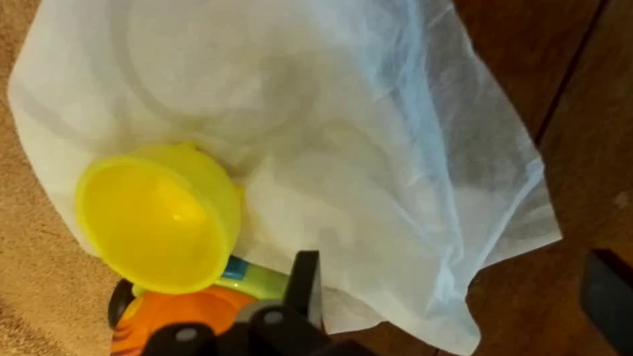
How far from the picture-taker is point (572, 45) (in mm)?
156

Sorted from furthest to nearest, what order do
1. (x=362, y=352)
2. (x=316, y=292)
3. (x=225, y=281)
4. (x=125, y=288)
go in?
(x=125, y=288)
(x=225, y=281)
(x=316, y=292)
(x=362, y=352)

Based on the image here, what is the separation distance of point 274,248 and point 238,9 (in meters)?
0.09

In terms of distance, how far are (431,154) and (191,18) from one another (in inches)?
3.55

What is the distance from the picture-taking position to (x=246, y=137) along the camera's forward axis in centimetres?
19.1

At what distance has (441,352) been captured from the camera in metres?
0.26

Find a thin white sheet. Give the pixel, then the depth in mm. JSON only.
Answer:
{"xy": [318, 131], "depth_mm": 181}

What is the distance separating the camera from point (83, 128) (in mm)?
198

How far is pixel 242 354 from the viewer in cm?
11.1

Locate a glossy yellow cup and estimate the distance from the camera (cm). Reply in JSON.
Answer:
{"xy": [157, 221], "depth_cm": 20.2}

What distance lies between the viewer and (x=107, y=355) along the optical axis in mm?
297

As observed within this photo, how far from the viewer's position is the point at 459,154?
172 millimetres

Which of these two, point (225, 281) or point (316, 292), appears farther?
point (225, 281)

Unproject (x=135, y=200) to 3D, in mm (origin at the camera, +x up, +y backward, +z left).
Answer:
(-9, -196, 69)

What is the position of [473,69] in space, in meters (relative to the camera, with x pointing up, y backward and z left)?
(0.036, -0.158, -0.051)

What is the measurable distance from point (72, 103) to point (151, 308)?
0.287 feet

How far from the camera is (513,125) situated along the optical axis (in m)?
0.17

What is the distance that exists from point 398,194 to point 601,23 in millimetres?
85
